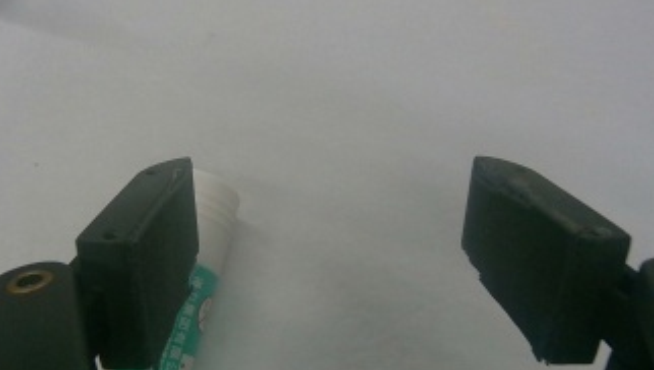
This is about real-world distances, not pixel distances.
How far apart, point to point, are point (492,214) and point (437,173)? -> 70 mm
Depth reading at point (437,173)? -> 160 mm
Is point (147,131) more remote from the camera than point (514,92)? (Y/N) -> N
